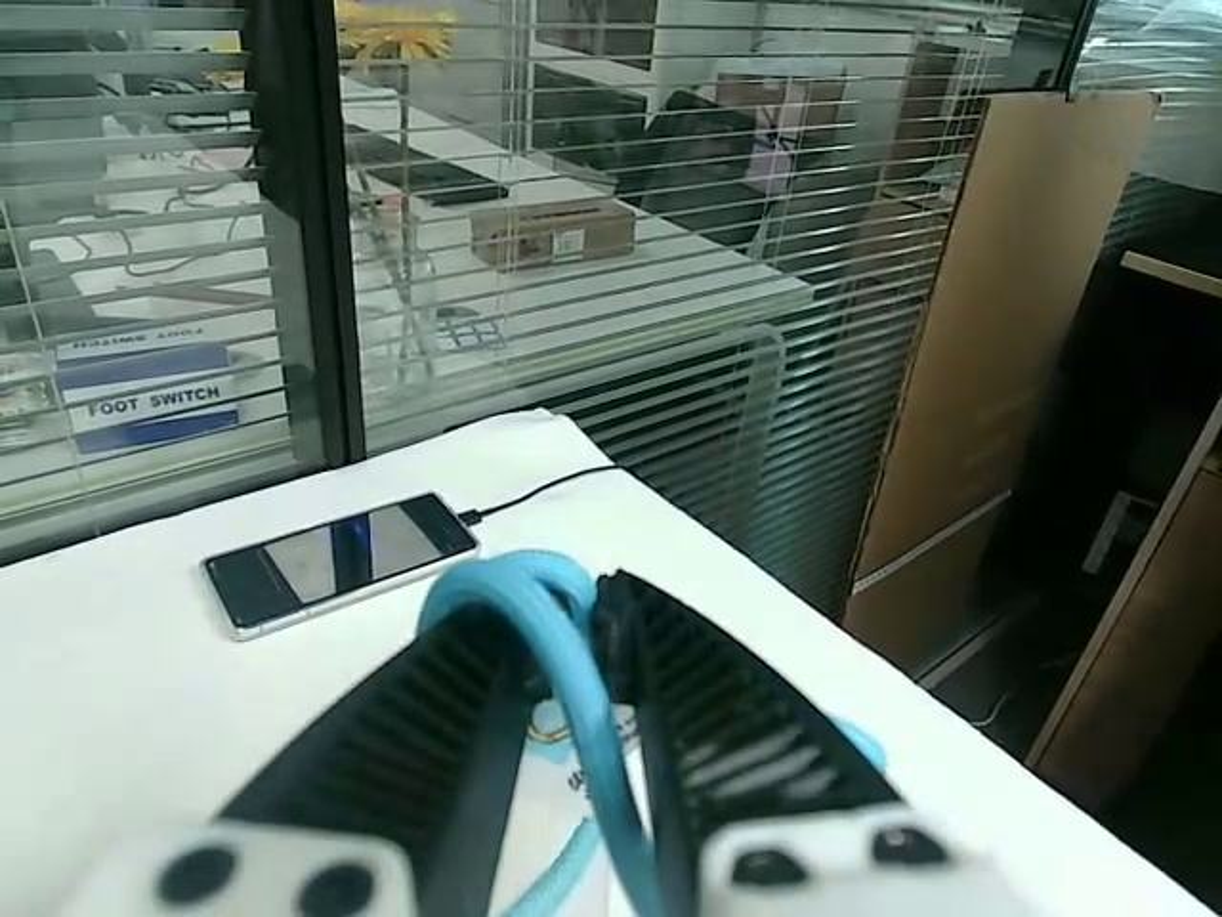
[request] Looking at this picture, how long is the phone? Reply in plain English.
[reply] Along its longest axis, the phone measures 15.6 centimetres.
[request] Camera distance of the phone? Reply in plain English.
[reply] The distance between the lens and the phone is 53.9 centimetres.
